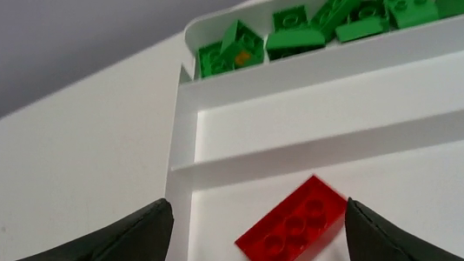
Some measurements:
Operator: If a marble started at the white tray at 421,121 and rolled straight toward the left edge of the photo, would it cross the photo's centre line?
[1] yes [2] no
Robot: 1
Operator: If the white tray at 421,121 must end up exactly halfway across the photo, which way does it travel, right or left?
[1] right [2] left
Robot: 2
